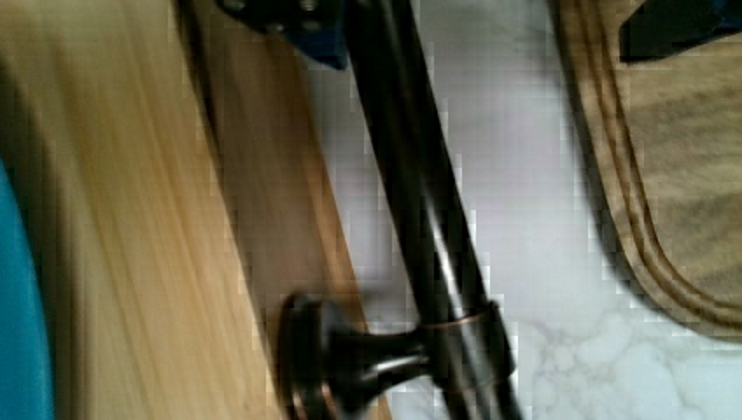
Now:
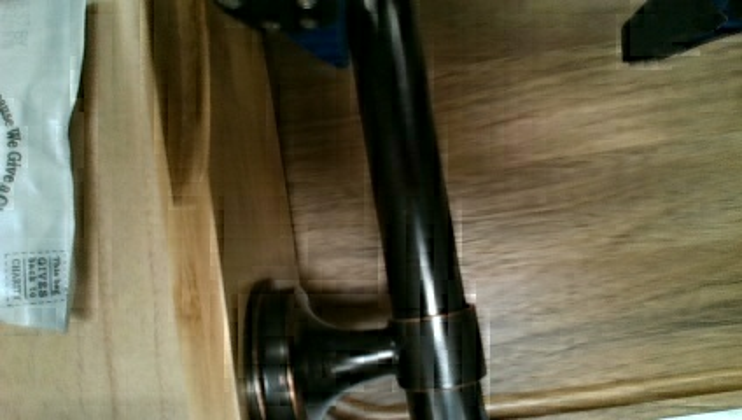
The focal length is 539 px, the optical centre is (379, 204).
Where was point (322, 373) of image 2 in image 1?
moved
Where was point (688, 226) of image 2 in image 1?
out of view
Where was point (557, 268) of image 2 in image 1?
out of view
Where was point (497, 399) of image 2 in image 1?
out of view
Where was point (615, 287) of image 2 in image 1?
out of view
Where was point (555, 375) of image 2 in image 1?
out of view
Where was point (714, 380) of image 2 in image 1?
out of view
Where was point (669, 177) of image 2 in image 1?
out of view
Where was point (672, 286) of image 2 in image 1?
out of view
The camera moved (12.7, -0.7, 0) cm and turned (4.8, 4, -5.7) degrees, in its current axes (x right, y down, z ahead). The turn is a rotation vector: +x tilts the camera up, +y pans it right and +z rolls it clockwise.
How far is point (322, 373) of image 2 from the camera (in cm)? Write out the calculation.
Match in image 1: it moved, so can't triangulate
Estimated depth ~ 15.1 cm
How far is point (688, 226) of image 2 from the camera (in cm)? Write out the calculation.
Match in image 1: out of view, so can't triangulate
Estimated depth ~ 21.6 cm
